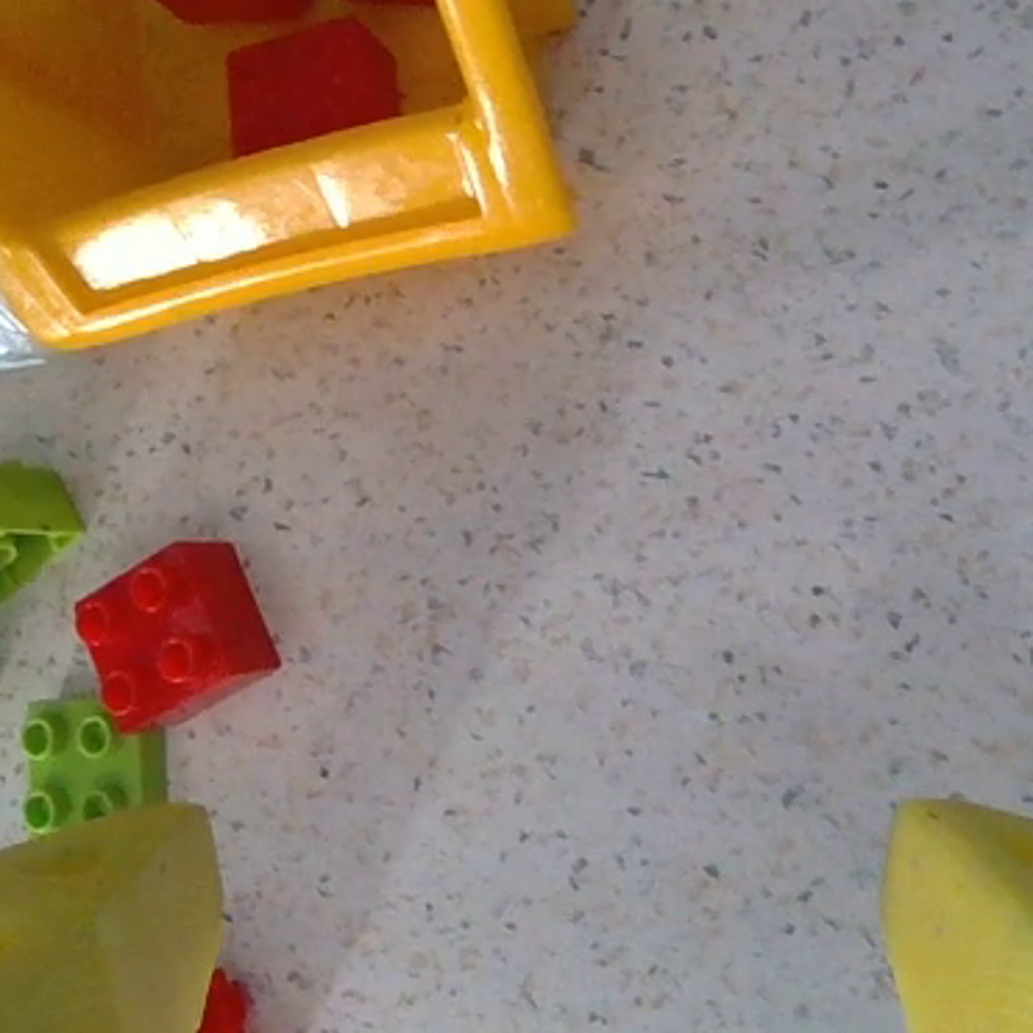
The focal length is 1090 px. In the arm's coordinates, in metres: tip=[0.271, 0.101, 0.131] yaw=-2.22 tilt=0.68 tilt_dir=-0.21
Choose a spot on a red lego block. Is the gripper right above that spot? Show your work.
Red lego block: at (174, 630)
Going straight down, the gripper lands at: (758, 722)
Error right in the picture ~ -0.117 m
Error up in the picture ~ 0.019 m
Picture right, in the arm's axes = (cos(yaw), sin(yaw)) = (cos(-2.22), sin(-2.22)) = (-0.605, -0.797)
Picture up, in the arm's axes = (-sin(yaw), cos(yaw)) = (0.797, -0.605)
Move = error right * picture right + error up * picture up = -0.117 * (-0.605, -0.797) + 0.019 * (0.797, -0.605) = (0.086, 0.082) m
Target = tip + move = (0.271, 0.101) + (0.086, 0.082) = (0.357, 0.183) m
Length of the move = sqrt(0.086**2 + 0.082**2) = 0.119 m
Lined up (within 0.02 m)? 0.119 >= 0.02, so no
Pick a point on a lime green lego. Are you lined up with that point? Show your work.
Lime green lego: at (93, 769)
Going straight down, the gripper lands at: (758, 722)
Error right in the picture ~ -0.147 m
Error up in the picture ~ -0.013 m
Picture right, in the arm's axes = (cos(yaw), sin(yaw)) = (cos(-2.22), sin(-2.22)) = (-0.605, -0.797)
Picture up, in the arm's axes = (-sin(yaw), cos(yaw)) = (0.797, -0.605)
Move = error right * picture right + error up * picture up = -0.147 * (-0.605, -0.797) + (-0.013) * (0.797, -0.605) = (0.079, 0.125) m
Target = tip + move = (0.271, 0.101) + (0.079, 0.125) = (0.350, 0.226) m
Length of the move = sqrt(0.079**2 + 0.125**2) = 0.148 m
Lined up (within 0.02 m)? 0.148 >= 0.02, so no
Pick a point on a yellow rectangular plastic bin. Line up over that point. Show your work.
Yellow rectangular plastic bin: at (32, 93)
Going straight down, the gripper lands at: (758, 722)
Error right in the picture ~ -0.137 m
Error up in the picture ~ 0.129 m
Picture right, in the arm's axes = (cos(yaw), sin(yaw)) = (cos(-2.22), sin(-2.22)) = (-0.605, -0.797)
Picture up, in the arm's axes = (-sin(yaw), cos(yaw)) = (0.797, -0.605)
Move = error right * picture right + error up * picture up = -0.137 * (-0.605, -0.797) + 0.129 * (0.797, -0.605) = (0.186, 0.031) m
Target = tip + move = (0.271, 0.101) + (0.186, 0.031) = (0.457, 0.132) m
Length of the move = sqrt(0.186**2 + 0.031**2) = 0.189 m
Lined up before moving (within 0.02 m)? 0.189 >= 0.02, so no
